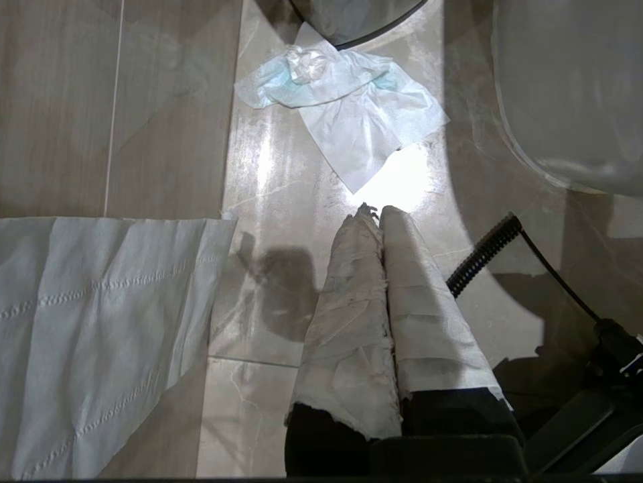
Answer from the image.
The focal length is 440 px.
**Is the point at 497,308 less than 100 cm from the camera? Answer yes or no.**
Yes.

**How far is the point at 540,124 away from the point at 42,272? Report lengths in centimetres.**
Approximately 53.7 cm.

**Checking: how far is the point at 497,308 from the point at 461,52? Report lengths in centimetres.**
Approximately 34.8 cm.

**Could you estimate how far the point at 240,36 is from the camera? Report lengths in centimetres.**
Approximately 58.8 cm.

